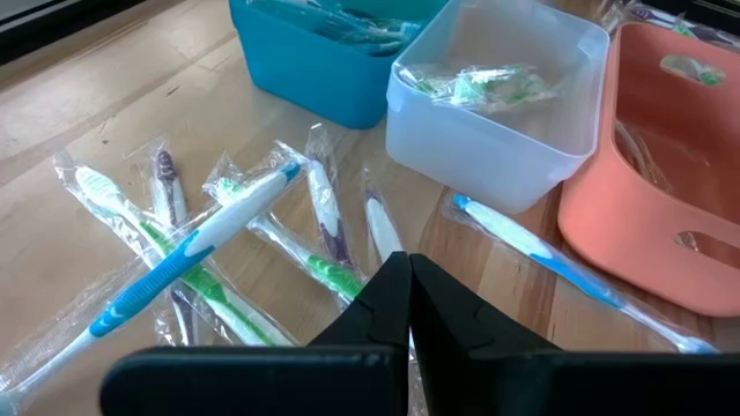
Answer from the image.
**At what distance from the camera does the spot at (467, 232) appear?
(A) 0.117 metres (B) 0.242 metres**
B

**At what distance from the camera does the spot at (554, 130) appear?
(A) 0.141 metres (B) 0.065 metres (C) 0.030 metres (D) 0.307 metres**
D

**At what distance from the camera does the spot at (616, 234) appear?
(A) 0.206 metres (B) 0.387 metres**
A

